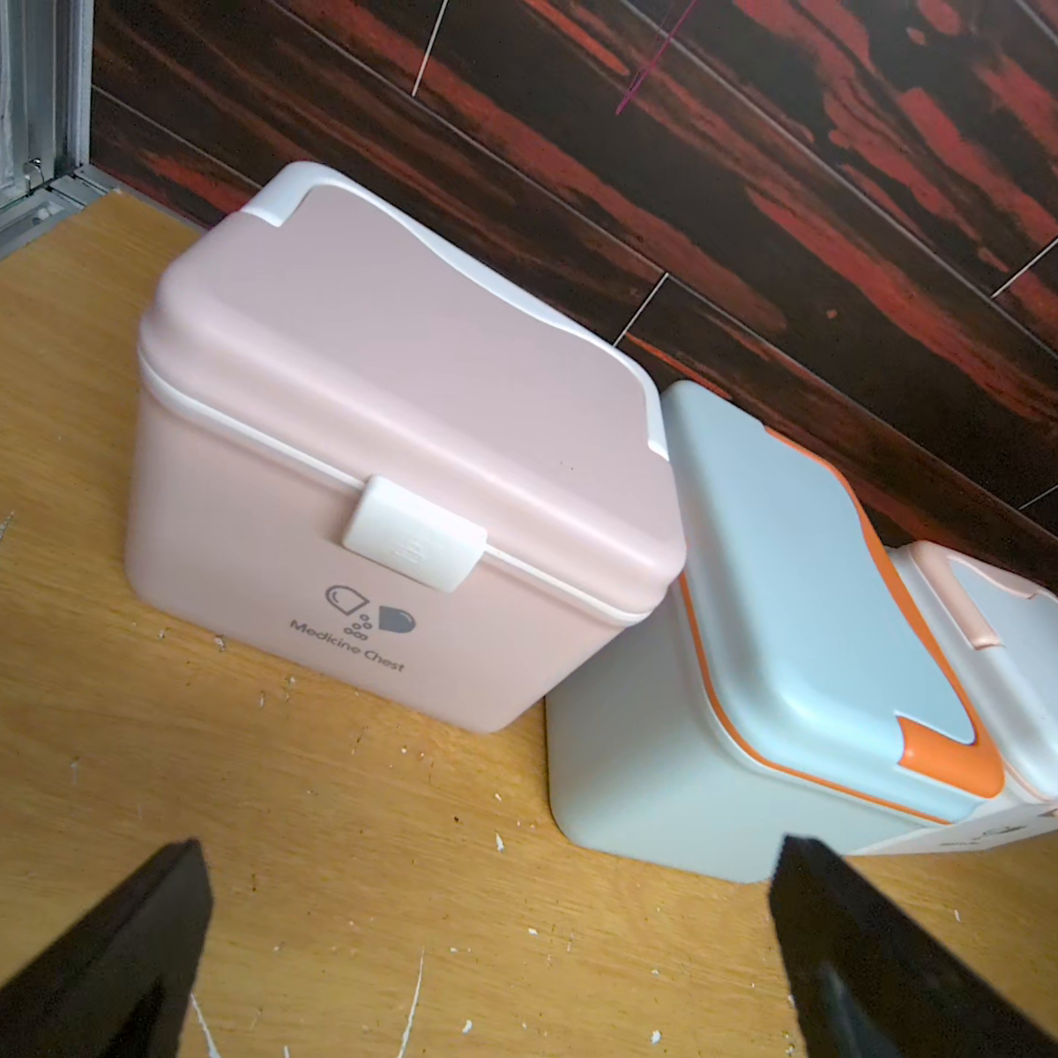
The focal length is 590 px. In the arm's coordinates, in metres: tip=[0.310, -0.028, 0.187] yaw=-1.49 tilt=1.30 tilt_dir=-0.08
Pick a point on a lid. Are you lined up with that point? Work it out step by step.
Lid: at (831, 685)
Going straight down, the gripper lands at: (226, 1033)
Offset right in the picture ≈ 0.167 m
Offset up in the picture ≈ 0.093 m
Picture right, in the arm's axes = (cos(yaw), sin(yaw)) = (cos(-1.49), sin(-1.49)) = (0.081, -0.997)
Picture up, in the arm's axes = (-sin(yaw), cos(yaw)) = (0.997, 0.081)
Move = offset right · picture right + offset up · picture up = 0.167 · (0.081, -0.997) + 0.093 · (0.997, 0.081) = (0.106, -0.159) m
New position = tip + move = (0.310, -0.028) + (0.106, -0.159) = (0.416, -0.187) m
Distance to move = √(0.106² + (-0.159)²) = 0.191 m
Lined up (within 0.02 m)? 0.191 ≥ 0.02, so no
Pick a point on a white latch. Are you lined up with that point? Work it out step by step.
White latch: at (408, 534)
Going straight down, the gripper lands at: (226, 1033)
Offset right in the picture ≈ 0.000 m
Offset up in the picture ≈ 0.117 m
Picture right, in the arm's axes = (cos(yaw), sin(yaw)) = (cos(-1.49), sin(-1.49)) = (0.081, -0.997)
Picture up, in the arm's axes = (-sin(yaw), cos(yaw)) = (0.997, 0.081)
Move = offset right · picture right + offset up · picture up = 0.000 · (0.081, -0.997) + 0.117 · (0.997, 0.081) = (0.117, 0.009) m
New position = tip + move = (0.310, -0.028) + (0.117, 0.009) = (0.427, -0.019) m
Distance to move = √(0.117² + 0.009²) = 0.117 m
Lined up (within 0.02 m)? 0.117 ≥ 0.02, so no
